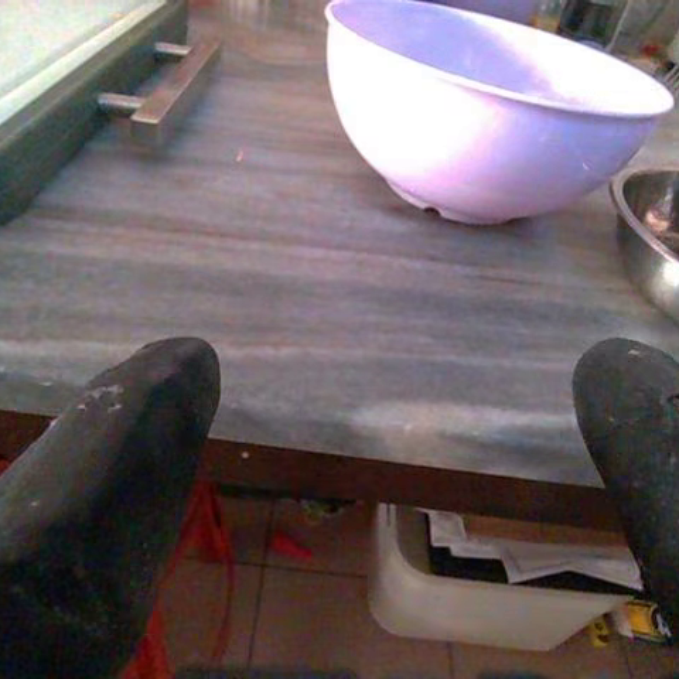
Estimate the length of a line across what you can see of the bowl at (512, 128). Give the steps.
Real span ~ 11.6 cm
Edges: (328, 81), (631, 159)
Apparent span = sqrt((631 - 328)**2 + (159 - 81)**2) = 313 px
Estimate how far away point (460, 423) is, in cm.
15.6
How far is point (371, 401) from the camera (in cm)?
15.3
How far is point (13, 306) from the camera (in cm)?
15.5
